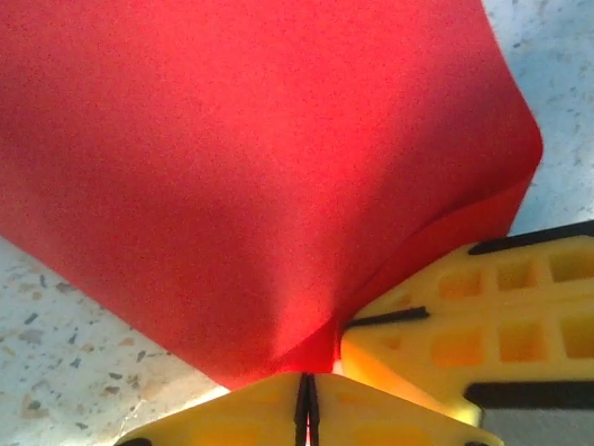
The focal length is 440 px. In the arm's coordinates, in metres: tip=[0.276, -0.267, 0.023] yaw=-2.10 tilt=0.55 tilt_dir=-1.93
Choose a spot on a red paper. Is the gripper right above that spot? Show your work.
Red paper: at (232, 148)
Going straight down, the gripper lands at: (284, 365)
Gap right in the picture ≈ -0.009 m
Gap up in the picture ≈ 0.051 m
Picture right, in the arm's axes = (cos(yaw), sin(yaw)) = (cos(-2.10), sin(-2.10)) = (-0.505, -0.863)
Picture up, in the arm's axes = (-sin(yaw), cos(yaw)) = (0.863, -0.505)
Move = gap right × picture right + gap up × picture up = -0.009 × (-0.505, -0.863) + 0.051 × (0.863, -0.505) = (0.049, -0.018) m
Goal = tip + move = (0.276, -0.267) + (0.049, -0.018) = (0.325, -0.285) m
Distance to move = √(0.049² + (-0.018)²) = 0.052 m
Lined up (within 0.02 m)? 0.052 ≥ 0.02, so no
